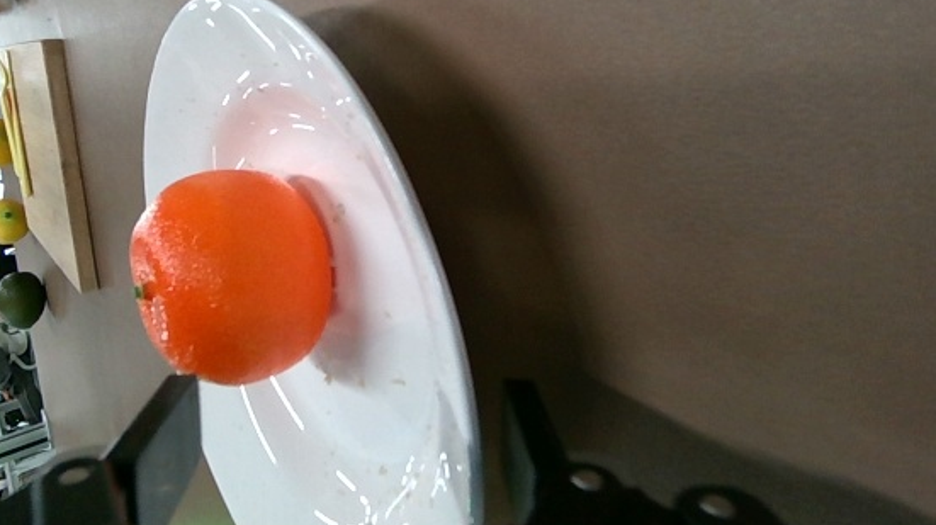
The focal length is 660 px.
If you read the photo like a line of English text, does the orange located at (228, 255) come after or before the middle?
Before
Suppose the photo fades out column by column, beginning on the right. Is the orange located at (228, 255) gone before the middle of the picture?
No
